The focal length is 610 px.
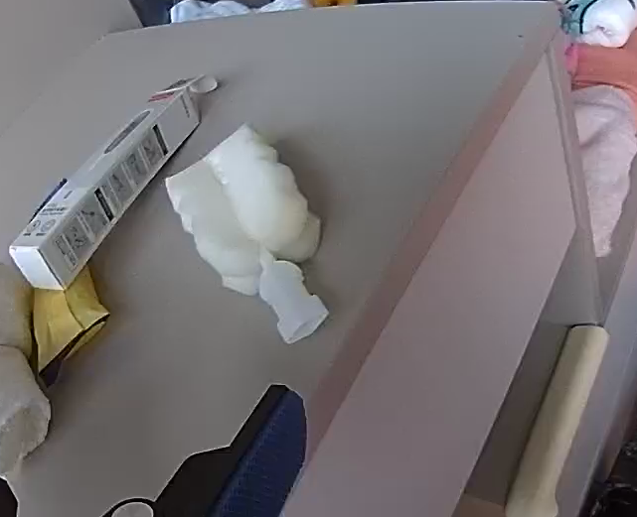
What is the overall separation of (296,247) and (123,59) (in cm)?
37.7

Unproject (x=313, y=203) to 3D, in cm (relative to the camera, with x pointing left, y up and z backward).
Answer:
(0.2, 2.4, -26.8)

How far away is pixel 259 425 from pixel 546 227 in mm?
296

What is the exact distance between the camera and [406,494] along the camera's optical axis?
26.8cm

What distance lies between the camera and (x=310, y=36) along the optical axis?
15.04 inches

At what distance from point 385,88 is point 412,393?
6.02 inches

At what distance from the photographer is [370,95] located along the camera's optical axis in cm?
30.5

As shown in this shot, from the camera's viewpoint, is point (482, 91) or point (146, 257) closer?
point (482, 91)

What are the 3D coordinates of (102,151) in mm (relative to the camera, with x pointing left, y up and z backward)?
(119, 55, -314)

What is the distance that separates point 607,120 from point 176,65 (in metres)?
0.442

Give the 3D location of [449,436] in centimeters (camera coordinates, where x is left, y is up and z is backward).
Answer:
(-6.3, -9.0, -29.4)

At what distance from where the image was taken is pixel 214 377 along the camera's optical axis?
8.98 inches

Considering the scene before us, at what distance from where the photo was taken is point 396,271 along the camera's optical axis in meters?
0.229

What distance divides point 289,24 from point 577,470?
47.9 centimetres

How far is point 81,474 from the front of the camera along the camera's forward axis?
0.740ft

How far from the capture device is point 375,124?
28.8 centimetres

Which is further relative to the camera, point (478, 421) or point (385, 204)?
point (478, 421)

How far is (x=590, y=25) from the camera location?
0.658 metres

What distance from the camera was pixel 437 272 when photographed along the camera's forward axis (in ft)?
0.827

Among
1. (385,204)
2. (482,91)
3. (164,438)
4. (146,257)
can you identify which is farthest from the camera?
(146,257)

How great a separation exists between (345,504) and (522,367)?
0.342 m

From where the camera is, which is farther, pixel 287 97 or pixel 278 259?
pixel 287 97

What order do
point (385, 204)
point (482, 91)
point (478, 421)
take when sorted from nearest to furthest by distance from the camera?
1. point (385, 204)
2. point (482, 91)
3. point (478, 421)
